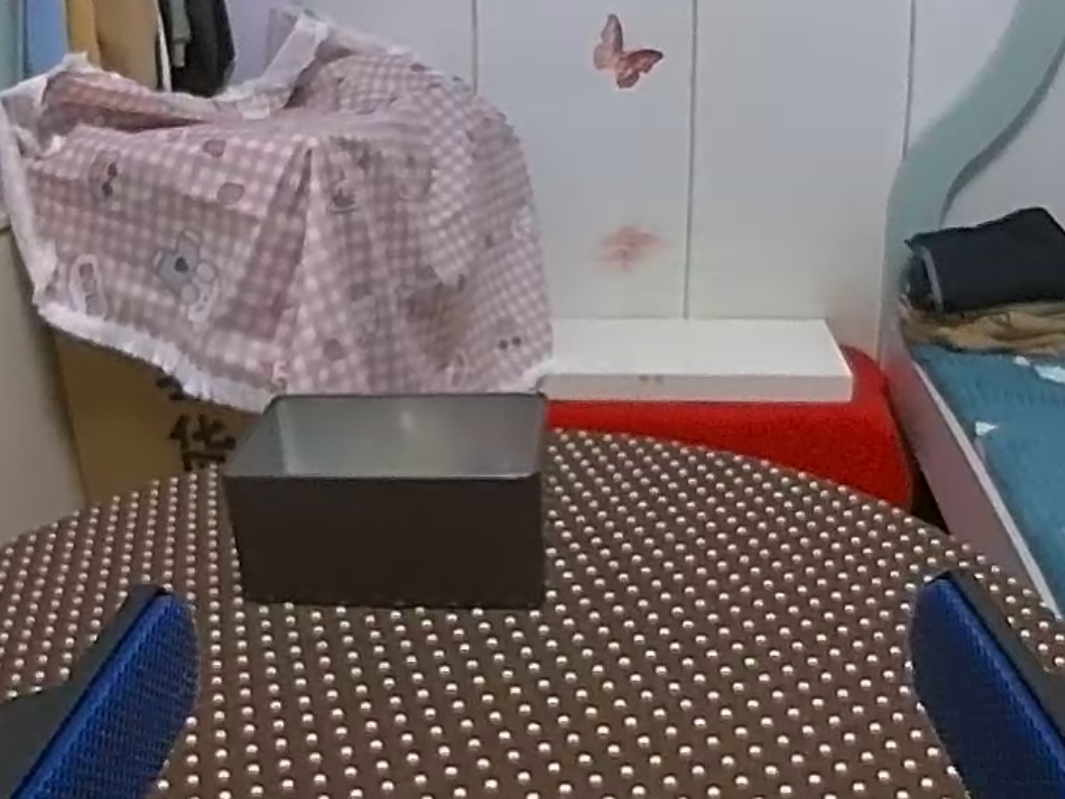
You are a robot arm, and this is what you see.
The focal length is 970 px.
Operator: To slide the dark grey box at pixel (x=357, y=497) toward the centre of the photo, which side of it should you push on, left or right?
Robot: left
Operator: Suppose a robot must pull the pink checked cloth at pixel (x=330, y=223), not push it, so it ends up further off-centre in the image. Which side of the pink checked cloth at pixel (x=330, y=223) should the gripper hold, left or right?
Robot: left
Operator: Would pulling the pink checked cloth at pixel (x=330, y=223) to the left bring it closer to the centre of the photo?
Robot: no
